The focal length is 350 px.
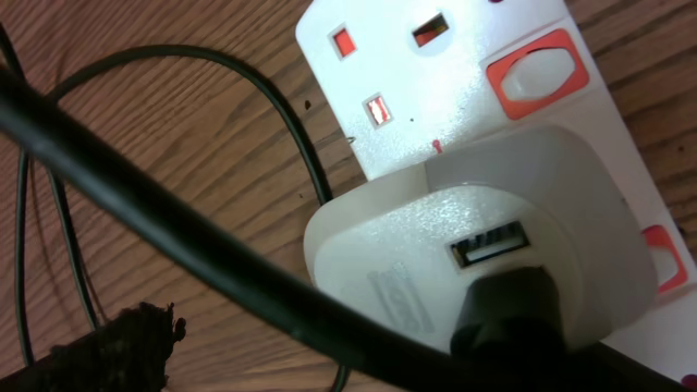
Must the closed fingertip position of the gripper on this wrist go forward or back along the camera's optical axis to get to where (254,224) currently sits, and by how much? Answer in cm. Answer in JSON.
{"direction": "forward", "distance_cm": 6.6}

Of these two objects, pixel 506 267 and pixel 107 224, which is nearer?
pixel 506 267

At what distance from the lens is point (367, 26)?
98 mm

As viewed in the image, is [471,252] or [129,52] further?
[129,52]

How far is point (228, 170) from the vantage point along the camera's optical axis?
0.161 metres

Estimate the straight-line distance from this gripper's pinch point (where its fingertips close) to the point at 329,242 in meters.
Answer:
0.029

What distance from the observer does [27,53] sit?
7.88 inches

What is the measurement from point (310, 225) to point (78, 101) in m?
0.181

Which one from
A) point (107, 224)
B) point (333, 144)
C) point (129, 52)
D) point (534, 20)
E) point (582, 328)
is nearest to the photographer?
point (582, 328)

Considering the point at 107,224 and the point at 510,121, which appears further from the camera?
the point at 107,224

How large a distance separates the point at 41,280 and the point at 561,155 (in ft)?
1.041

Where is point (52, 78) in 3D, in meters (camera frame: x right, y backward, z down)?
(-0.164, -0.196, -0.065)

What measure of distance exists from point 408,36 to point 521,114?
0.036 meters

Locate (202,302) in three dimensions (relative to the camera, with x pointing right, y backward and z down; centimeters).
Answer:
(-7.5, -18.5, 5.7)

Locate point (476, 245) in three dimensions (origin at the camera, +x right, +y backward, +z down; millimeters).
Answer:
(24, -66, 10)

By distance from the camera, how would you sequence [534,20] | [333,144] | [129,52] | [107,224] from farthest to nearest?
[107,224]
[129,52]
[333,144]
[534,20]

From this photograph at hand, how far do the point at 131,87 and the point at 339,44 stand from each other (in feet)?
0.416

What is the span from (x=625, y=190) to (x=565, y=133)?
0.036 meters

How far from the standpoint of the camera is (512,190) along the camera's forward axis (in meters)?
0.062

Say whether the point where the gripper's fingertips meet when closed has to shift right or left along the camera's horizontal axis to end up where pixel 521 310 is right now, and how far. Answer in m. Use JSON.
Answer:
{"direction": "right", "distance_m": 0.027}

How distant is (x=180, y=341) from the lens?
0.652 ft

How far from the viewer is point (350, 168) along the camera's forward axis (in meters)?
0.137

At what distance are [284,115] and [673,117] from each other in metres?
0.122

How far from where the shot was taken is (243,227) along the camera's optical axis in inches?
6.45

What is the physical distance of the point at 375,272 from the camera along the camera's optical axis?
2.96 inches

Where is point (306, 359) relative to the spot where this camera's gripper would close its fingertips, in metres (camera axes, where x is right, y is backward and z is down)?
(-0.018, -0.070, 0.043)

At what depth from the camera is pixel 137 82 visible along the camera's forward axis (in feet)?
0.563
